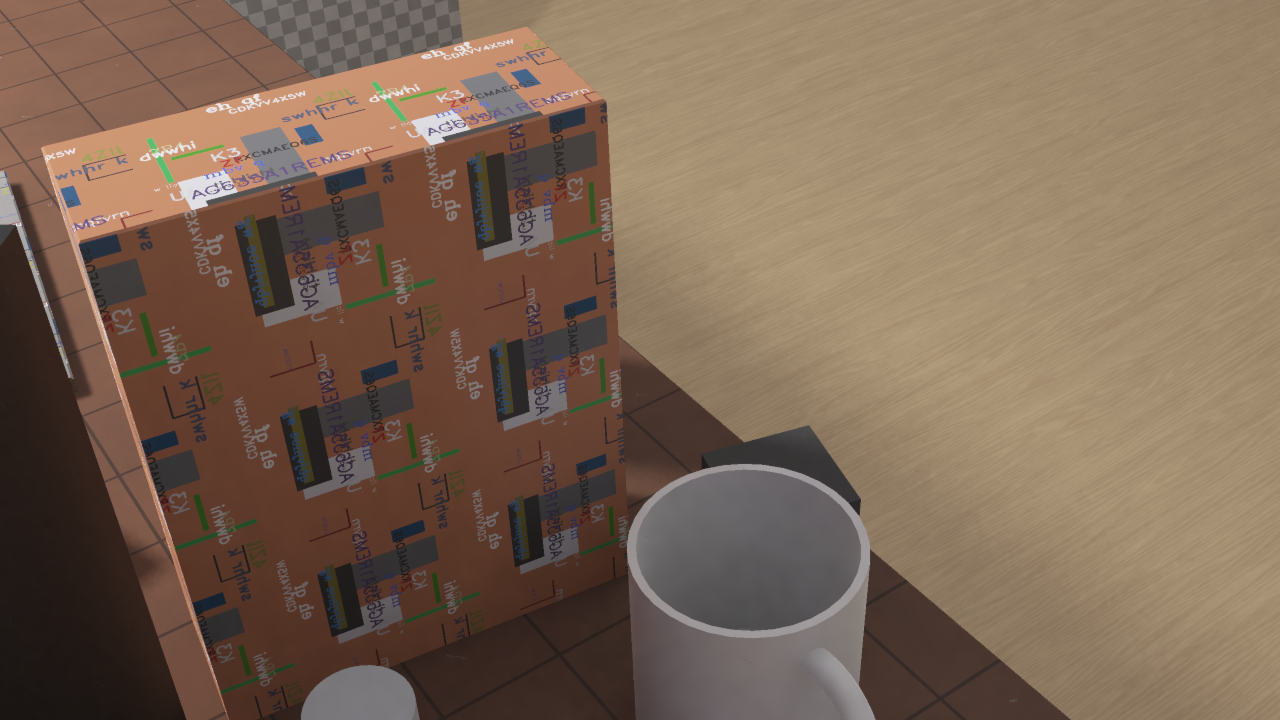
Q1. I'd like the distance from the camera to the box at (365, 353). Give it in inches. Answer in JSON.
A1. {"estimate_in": 18.9}

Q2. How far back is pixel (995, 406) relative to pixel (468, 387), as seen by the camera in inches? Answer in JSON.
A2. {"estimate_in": 53.0}

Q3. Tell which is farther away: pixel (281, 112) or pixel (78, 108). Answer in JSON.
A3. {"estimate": "pixel (78, 108)"}

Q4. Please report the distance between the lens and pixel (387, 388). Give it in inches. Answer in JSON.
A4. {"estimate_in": 19.4}

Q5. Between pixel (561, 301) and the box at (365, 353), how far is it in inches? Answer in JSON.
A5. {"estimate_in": 2.7}

